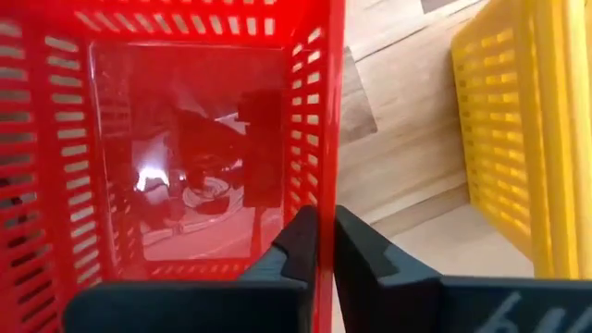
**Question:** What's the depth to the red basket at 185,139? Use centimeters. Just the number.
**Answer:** 16.2

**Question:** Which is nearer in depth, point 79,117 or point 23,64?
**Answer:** point 23,64

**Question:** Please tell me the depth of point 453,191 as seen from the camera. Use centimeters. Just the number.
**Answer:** 16.2

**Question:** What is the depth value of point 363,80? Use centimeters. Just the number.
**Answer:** 14.5

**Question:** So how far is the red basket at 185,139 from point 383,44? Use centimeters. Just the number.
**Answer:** 11.2

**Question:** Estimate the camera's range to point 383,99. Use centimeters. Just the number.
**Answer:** 14.8

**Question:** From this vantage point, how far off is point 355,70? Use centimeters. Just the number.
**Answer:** 14.7

